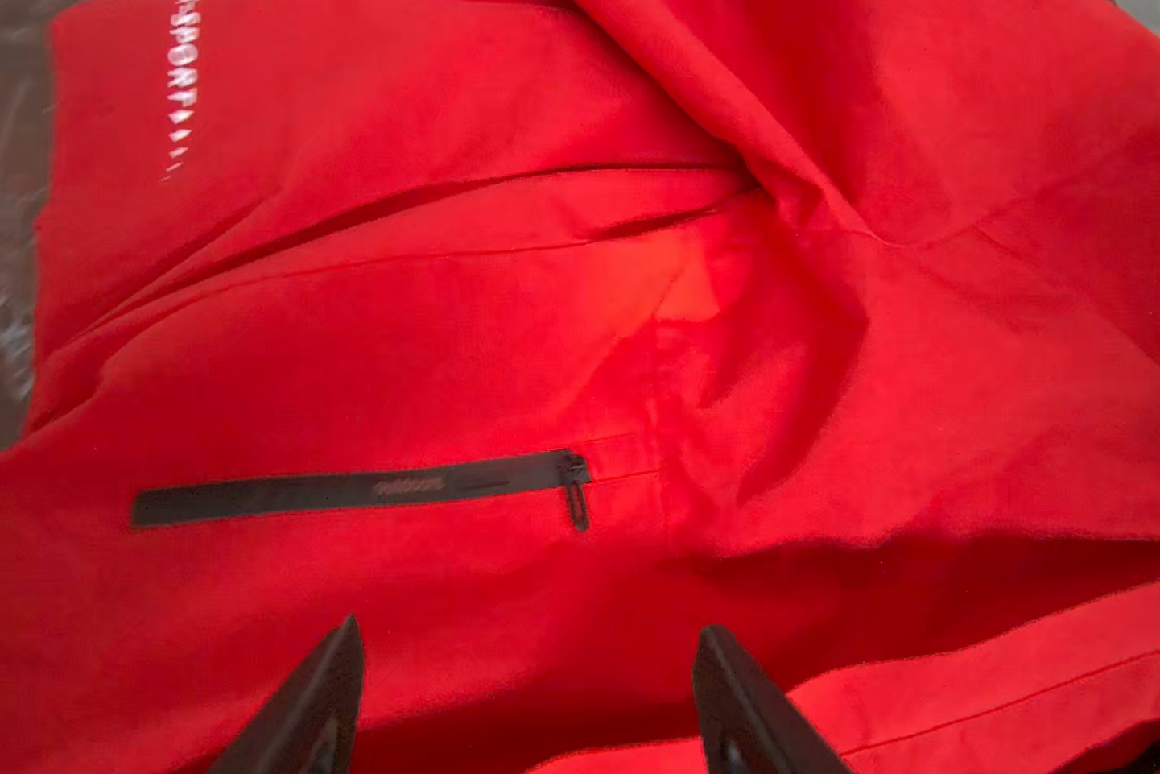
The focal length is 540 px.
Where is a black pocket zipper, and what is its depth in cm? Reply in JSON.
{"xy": [550, 471], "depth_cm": 23.9}
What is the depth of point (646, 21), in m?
0.266
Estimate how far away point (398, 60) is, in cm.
26.0
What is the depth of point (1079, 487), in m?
0.242
